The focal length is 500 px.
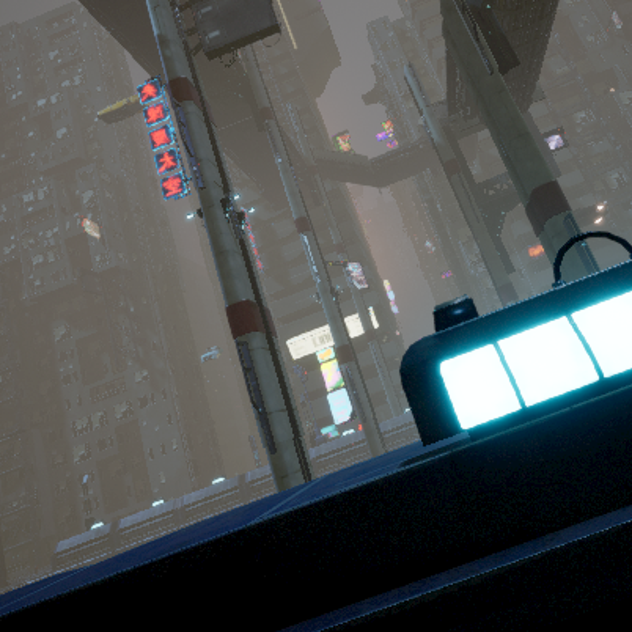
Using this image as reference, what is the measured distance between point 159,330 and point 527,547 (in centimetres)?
6711

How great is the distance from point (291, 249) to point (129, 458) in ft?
104

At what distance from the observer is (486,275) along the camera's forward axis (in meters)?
52.6

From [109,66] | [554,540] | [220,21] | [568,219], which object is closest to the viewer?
[554,540]

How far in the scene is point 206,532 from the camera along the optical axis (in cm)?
240

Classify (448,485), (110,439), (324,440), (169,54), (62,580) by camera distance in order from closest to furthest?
(448,485) < (62,580) < (169,54) < (324,440) < (110,439)

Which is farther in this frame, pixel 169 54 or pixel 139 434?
pixel 139 434

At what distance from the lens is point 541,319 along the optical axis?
6.01ft

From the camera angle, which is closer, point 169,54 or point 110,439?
point 169,54

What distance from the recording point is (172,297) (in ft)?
239

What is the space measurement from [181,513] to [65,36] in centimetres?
7287

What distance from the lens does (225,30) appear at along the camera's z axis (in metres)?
20.1

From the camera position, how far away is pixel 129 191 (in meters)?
71.2

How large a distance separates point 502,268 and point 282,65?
159ft

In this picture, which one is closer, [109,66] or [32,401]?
[32,401]

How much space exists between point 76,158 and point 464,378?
262 ft

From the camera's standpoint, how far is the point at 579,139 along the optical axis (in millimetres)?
51658

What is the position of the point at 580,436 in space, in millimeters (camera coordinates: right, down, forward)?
(948, 425, 1740)

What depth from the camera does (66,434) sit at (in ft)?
219

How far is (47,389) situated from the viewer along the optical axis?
225 feet

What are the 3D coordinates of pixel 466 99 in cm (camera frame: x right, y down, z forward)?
(858, -1237, 2669)

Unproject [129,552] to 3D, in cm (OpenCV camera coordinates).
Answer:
(-95, 122, 297)

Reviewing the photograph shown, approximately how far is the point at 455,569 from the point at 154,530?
50311 millimetres
